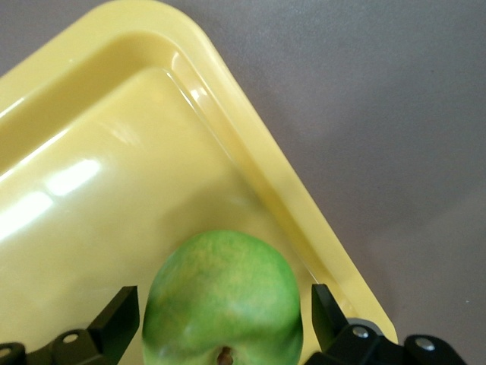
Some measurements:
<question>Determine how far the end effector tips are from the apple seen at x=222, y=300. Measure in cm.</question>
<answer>about 4.4 cm</answer>
